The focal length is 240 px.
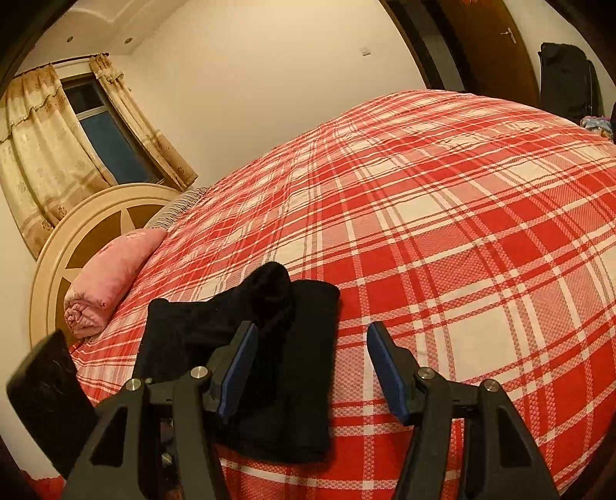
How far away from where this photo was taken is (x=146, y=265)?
75.0 cm

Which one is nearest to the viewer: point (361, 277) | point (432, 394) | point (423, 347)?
point (432, 394)

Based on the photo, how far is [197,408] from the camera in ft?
0.187

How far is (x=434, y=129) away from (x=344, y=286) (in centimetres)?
37.9

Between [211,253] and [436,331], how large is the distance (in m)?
0.421

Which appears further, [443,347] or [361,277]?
[361,277]

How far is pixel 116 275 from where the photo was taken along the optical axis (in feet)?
2.023

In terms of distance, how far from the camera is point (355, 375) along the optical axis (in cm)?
14.9

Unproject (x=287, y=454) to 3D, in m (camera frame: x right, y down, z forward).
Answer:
(-0.014, 0.114, 0.108)

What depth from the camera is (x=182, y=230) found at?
797 mm

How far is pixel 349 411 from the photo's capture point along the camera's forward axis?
132 mm

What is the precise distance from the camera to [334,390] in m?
0.147

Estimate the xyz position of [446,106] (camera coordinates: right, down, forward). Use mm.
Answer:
(356, -415, 439)

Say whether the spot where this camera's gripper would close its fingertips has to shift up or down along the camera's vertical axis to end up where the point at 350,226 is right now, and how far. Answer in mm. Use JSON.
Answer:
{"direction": "up", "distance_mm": 81}

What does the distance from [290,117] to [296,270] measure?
1.629 meters

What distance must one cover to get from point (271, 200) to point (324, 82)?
4.905 feet

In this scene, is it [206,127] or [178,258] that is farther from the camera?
[206,127]

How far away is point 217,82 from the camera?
1265 millimetres

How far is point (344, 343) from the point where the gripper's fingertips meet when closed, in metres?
0.053

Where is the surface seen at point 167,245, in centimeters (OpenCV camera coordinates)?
(-53.7, -7.6, 77.4)

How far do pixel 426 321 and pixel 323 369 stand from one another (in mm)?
78

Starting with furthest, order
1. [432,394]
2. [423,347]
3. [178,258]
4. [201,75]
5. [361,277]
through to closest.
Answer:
1. [201,75]
2. [178,258]
3. [361,277]
4. [423,347]
5. [432,394]

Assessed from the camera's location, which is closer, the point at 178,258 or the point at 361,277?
the point at 361,277

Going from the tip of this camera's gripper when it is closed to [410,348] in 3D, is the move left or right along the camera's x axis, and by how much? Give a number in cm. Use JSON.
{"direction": "right", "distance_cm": 6.6}

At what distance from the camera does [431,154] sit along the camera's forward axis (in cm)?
29.1

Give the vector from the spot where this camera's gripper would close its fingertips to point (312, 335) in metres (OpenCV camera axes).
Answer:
(0.000, 0.013, 0.033)

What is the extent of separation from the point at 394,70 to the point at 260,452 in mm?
2139
